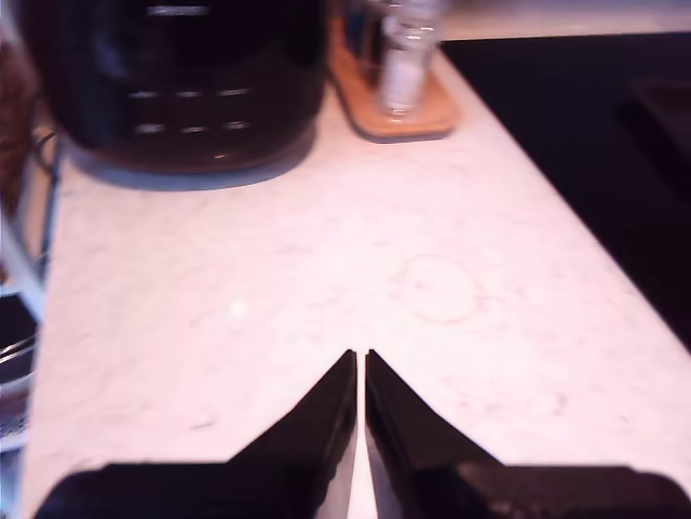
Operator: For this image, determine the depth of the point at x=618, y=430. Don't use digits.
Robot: Thirty-three centimetres.
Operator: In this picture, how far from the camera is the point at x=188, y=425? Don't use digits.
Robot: Thirty-one centimetres.
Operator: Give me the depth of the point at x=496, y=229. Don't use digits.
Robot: Forty-six centimetres.
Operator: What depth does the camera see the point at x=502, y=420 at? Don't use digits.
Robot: Thirty-three centimetres.
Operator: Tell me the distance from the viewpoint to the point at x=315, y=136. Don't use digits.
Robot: Fifty-three centimetres.
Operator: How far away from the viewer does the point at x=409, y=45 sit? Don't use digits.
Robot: Fifty centimetres.
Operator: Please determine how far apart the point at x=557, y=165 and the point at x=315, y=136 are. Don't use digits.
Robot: Twenty-seven centimetres.
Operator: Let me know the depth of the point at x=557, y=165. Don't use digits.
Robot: Fifty-four centimetres.
